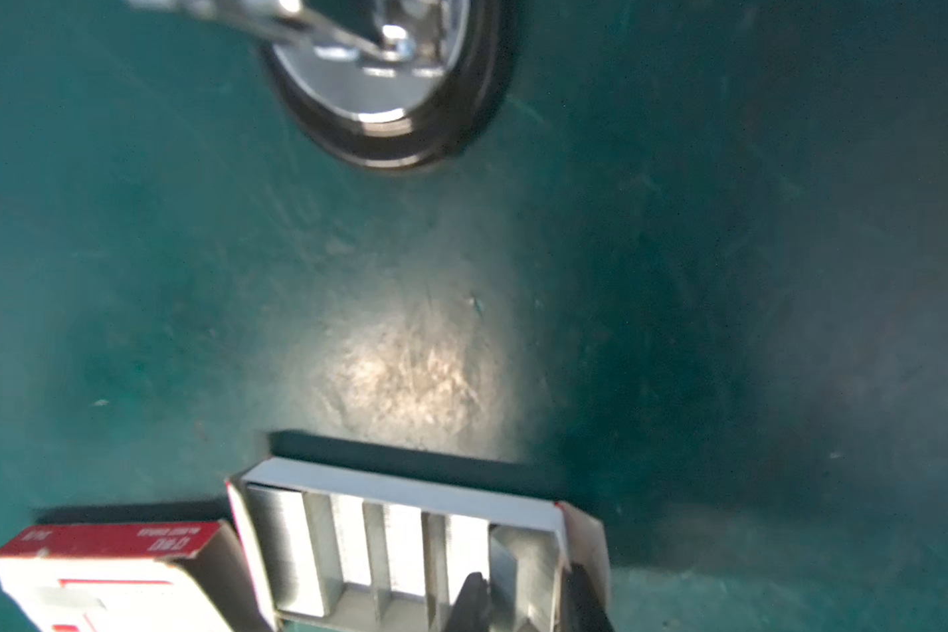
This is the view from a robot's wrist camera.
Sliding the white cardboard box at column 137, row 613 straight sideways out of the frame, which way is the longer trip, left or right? Right.
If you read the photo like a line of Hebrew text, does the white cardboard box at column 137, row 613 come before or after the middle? After.
